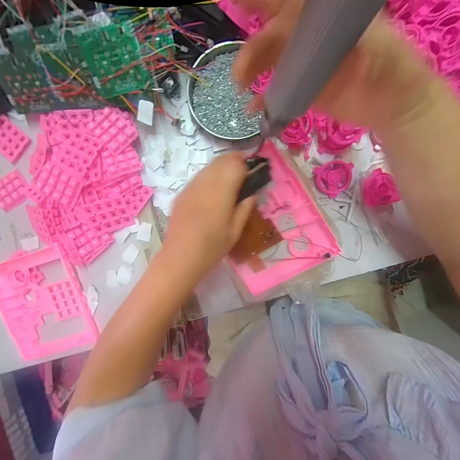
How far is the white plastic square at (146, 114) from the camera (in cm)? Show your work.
Endpoints: (146, 100), (144, 124)
Physical size ≈ 3.5 cm
Apparent size = sqrt((146 - 144)^2 + (124 - 100)^2) = 24 px
Focal length ≈ 210 px
Distance from the camera = focal length * physical size / apparent size = 210 * 3.5 / 24 = 30.6 cm
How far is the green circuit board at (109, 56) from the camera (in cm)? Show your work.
Endpoints: (101, 26), (127, 94)
Physical size ≈ 9.5 cm
Apparent size = sqrt((127 - 101)^2 + (94 - 26)^2) = 73 px
Distance from the camera = focal length * physical size / apparent size = 210 * 9.5 / 73 = 27.3 cm
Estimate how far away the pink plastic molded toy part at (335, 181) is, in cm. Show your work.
Endpoints: (313, 177), (352, 177)
Physical size ≈ 5.9 cm
Apparent size = 352 - 313 = 39 px
Distance from the camera = focal length * physical size / apparent size = 210 * 5.9 / 39 = 31.8 cm
